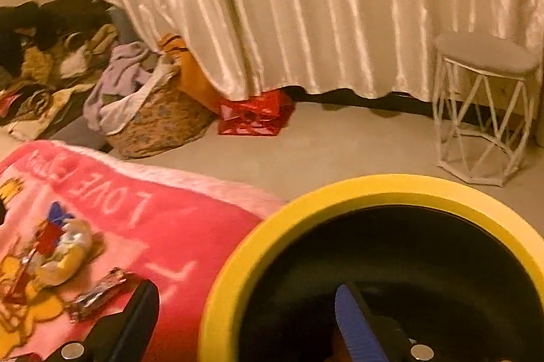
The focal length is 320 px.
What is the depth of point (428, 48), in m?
0.953
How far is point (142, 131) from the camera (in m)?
1.437
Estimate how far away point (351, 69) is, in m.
1.204
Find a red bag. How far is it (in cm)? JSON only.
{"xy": [263, 115], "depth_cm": 145.0}
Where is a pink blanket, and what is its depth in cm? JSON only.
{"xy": [169, 227], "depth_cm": 33.5}
